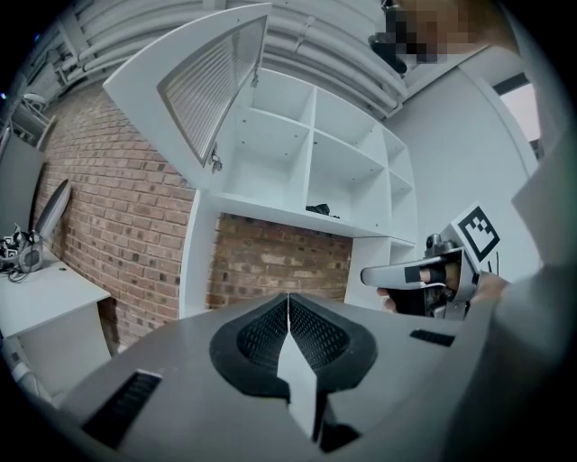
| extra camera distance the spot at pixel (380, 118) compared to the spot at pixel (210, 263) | 55.2 centimeters |
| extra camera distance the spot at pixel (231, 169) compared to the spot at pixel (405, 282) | 43.3 centimeters |
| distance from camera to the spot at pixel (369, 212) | 61.2 centimeters |
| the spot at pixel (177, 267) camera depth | 52.2 centimeters |
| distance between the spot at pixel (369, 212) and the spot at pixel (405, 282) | 57.5 centimeters |
